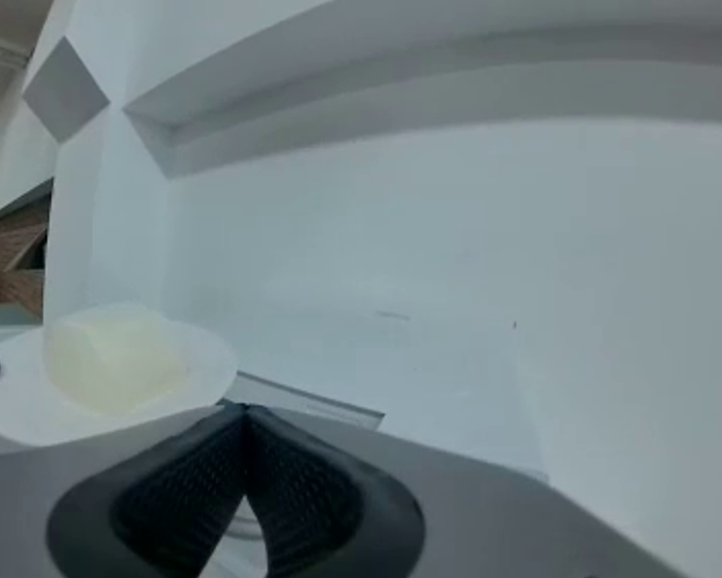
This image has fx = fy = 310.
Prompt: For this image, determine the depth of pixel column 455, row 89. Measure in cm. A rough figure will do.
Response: I'd say 46 centimetres.

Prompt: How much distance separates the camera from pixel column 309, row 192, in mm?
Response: About 547 millimetres.

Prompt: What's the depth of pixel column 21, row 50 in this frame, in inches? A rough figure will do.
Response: It's about 44 inches away.

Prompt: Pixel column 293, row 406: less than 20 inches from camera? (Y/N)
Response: Y.

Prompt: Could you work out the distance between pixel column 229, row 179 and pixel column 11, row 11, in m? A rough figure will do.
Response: Somewhere around 3.12 metres.

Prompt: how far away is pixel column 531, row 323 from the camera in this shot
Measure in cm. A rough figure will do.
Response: About 44 centimetres.

